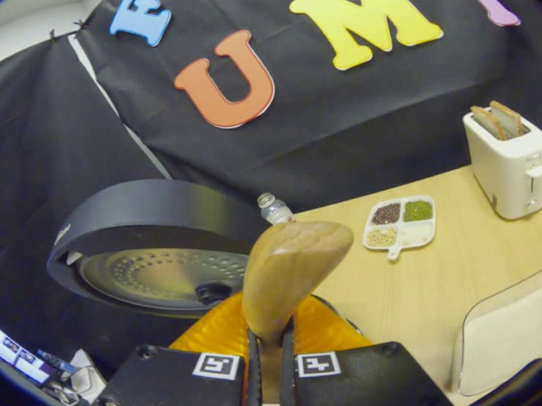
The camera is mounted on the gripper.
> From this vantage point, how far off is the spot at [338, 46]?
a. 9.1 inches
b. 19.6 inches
b
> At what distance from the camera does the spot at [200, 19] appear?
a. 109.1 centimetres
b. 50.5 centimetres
b
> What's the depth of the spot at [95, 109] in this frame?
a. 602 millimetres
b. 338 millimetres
a
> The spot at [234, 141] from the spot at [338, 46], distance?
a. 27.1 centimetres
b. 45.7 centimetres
b
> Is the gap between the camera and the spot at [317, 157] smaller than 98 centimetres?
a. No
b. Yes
b
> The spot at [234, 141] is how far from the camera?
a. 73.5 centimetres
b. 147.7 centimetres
a
